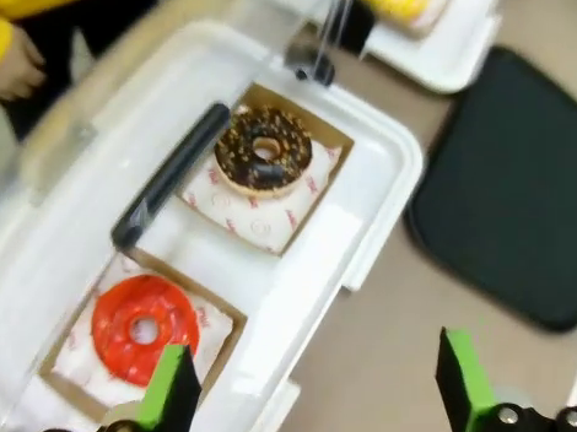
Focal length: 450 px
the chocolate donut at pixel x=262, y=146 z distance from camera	42cm.
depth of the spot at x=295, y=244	42cm.
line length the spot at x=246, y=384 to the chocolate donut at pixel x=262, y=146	22cm.
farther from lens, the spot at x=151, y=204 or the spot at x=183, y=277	The spot at x=183, y=277.
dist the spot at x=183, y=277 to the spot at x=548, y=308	39cm.
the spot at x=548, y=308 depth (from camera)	43cm.
